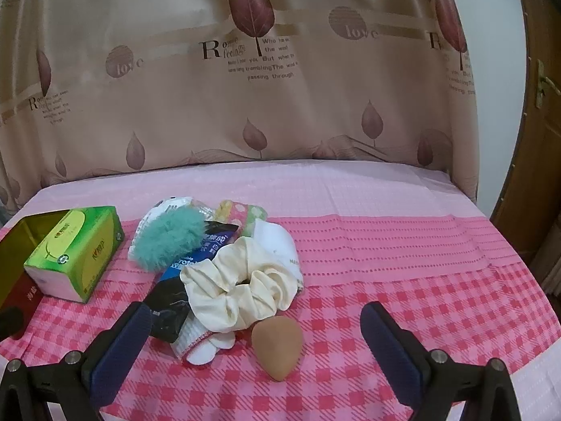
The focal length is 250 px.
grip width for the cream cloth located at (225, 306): 3.4in
